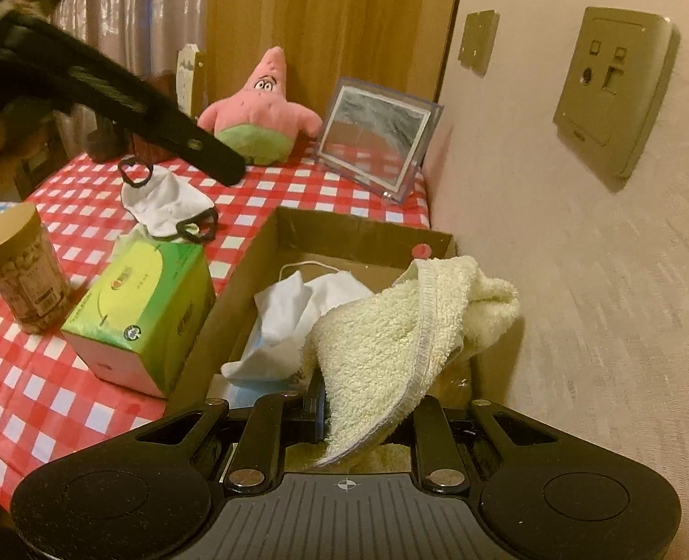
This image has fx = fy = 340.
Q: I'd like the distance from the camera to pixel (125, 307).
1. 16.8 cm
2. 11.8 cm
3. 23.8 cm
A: 3
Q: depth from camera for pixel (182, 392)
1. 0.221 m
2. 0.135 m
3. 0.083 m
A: 1
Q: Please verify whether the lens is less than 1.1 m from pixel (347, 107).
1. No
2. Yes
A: 2
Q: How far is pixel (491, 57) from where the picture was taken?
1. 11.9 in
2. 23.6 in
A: 1
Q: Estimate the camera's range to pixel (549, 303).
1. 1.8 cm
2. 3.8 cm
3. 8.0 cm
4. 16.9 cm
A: 4
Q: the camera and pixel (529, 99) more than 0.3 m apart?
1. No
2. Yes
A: 1
